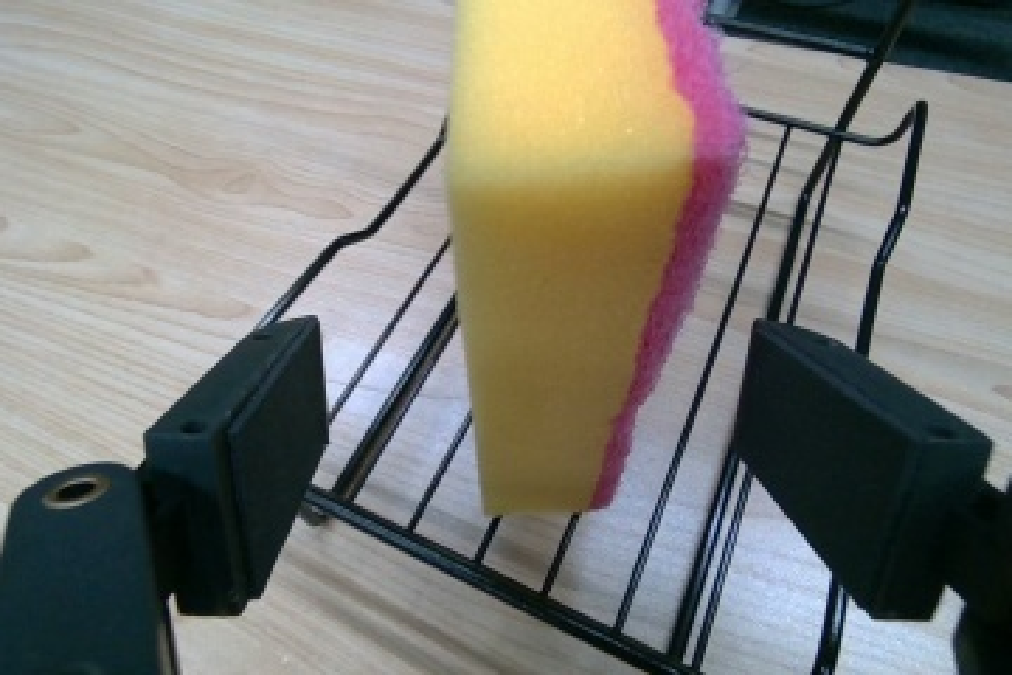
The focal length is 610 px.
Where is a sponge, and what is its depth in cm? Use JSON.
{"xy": [597, 133], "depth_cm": 6.0}
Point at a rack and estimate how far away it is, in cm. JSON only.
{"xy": [394, 485], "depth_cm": 19.1}
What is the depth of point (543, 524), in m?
0.181
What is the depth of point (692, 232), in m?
0.065
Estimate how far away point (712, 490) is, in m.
0.184
